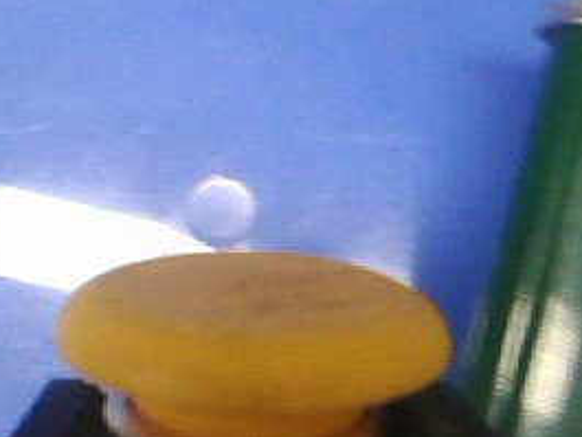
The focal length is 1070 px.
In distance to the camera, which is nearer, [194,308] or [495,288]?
[194,308]

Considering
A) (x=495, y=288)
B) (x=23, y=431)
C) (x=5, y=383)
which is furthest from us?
(x=5, y=383)

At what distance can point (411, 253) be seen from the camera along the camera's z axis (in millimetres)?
250

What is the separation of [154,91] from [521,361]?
112 millimetres

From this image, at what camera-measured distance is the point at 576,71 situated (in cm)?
19.1

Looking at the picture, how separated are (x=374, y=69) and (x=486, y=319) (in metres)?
0.080

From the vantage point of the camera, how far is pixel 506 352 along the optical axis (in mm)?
188

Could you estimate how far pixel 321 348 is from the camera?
0.102 m

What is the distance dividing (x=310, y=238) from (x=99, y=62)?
65 millimetres

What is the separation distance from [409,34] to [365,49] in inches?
0.43

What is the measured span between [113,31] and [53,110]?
0.024m

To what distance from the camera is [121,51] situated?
0.254 metres

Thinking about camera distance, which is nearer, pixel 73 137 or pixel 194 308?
pixel 194 308

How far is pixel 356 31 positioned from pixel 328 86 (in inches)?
0.58

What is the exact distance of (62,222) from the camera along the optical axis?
250mm

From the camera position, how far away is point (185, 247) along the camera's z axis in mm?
250

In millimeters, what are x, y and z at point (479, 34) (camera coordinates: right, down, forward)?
(44, -43, 254)

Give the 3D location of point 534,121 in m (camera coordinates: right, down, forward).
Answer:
(0.045, -0.018, 0.201)

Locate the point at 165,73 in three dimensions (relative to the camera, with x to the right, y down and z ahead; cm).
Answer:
(-3.0, -3.4, 25.4)

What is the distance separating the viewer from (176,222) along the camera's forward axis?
0.250 meters

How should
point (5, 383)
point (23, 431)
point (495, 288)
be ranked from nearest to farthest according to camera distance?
1. point (23, 431)
2. point (495, 288)
3. point (5, 383)

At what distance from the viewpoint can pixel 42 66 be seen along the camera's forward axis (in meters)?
0.254

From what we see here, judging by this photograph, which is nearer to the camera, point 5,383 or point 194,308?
point 194,308
